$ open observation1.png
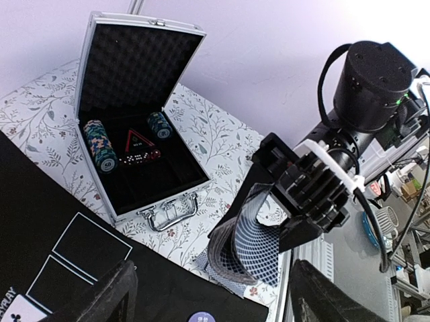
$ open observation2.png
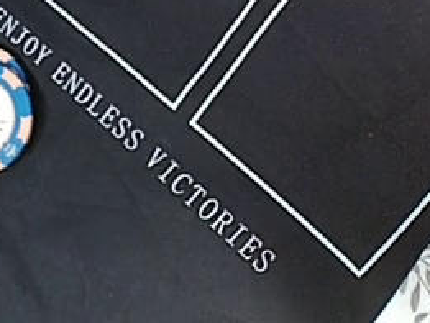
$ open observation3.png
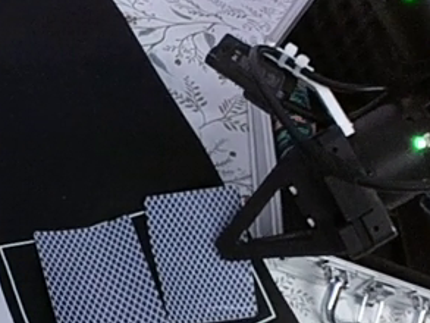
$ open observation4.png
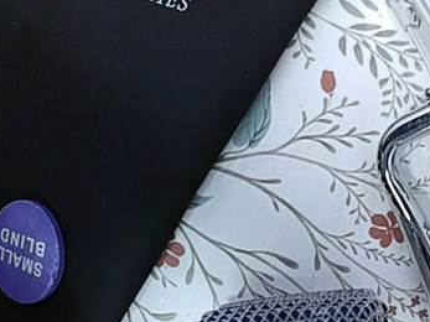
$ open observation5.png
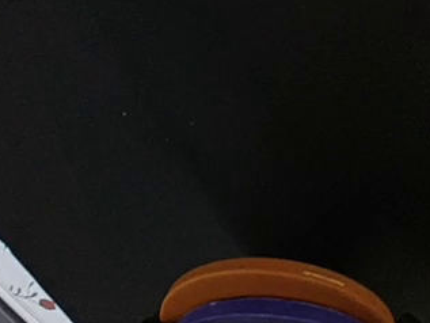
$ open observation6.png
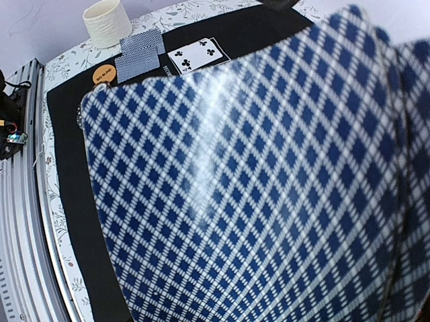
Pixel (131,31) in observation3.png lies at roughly 43 centimetres from the camera.
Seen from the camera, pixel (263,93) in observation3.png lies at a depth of 28 centimetres.
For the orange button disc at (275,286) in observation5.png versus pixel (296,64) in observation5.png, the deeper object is pixel (296,64) in observation5.png.
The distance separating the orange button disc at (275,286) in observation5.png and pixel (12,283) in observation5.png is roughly 14 centimetres.
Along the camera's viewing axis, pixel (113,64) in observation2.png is 18 centimetres out.
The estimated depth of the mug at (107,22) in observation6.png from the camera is 38 centimetres.
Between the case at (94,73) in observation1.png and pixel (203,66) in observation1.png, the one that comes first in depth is the case at (94,73) in observation1.png.
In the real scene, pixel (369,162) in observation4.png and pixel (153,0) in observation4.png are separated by 11 centimetres, point to point.
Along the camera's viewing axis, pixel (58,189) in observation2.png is 18 centimetres out.
